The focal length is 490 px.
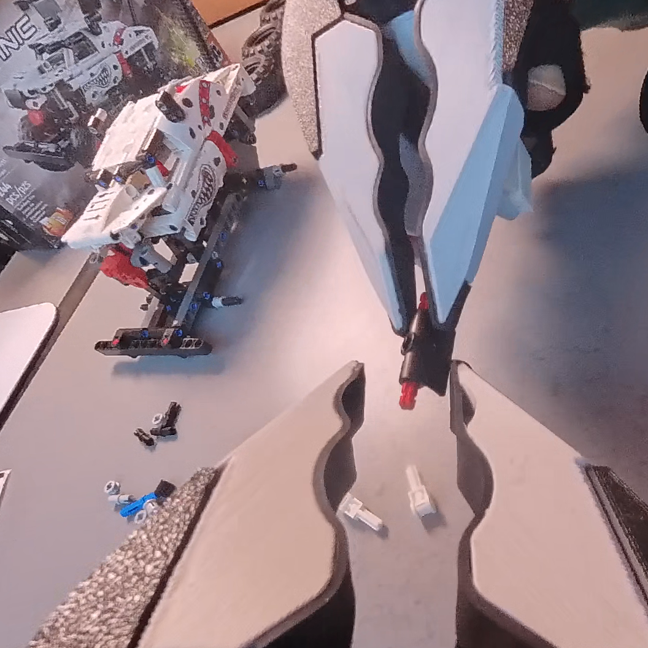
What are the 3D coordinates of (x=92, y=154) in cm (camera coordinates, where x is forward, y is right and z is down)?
(55.5, -20.1, -14.2)

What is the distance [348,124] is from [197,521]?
131 millimetres

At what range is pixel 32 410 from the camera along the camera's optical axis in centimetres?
39.8

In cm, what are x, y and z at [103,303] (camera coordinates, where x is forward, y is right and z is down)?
(44.4, -16.4, -0.5)

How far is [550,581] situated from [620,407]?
135 millimetres

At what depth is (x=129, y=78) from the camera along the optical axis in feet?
1.84

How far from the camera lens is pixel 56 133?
537 mm

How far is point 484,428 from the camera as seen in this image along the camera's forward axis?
10.0cm

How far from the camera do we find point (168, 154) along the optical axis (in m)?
0.35

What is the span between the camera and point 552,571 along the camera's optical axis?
6.3 centimetres

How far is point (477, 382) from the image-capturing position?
11.8 cm

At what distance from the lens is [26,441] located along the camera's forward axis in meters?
0.38

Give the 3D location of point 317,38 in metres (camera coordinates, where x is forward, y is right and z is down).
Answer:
(0.188, 0.003, -0.088)

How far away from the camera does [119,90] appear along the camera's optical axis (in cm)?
55.7
